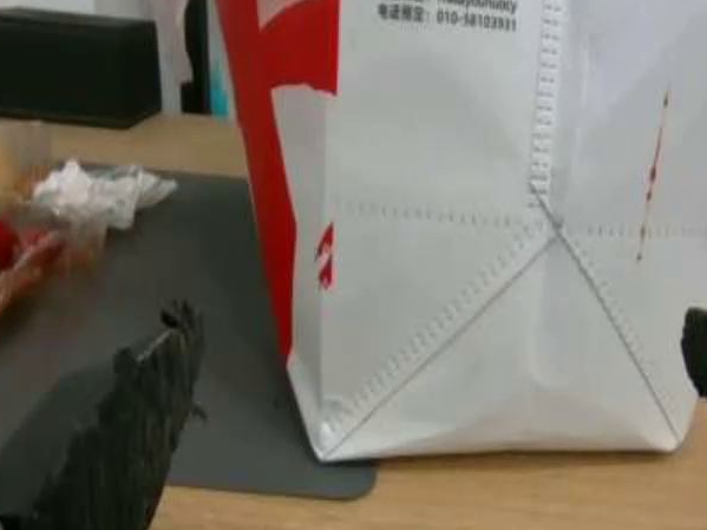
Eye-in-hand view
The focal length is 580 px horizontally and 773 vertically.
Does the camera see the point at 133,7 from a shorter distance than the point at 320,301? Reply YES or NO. NO
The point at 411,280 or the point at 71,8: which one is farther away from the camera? point at 71,8
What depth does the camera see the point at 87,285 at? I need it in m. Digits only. 0.433
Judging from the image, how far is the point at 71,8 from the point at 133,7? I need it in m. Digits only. 0.129
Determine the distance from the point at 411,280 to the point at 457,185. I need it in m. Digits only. 0.037
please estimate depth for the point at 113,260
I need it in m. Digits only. 0.469
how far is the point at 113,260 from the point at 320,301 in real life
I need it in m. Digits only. 0.267
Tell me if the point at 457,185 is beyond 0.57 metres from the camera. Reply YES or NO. NO
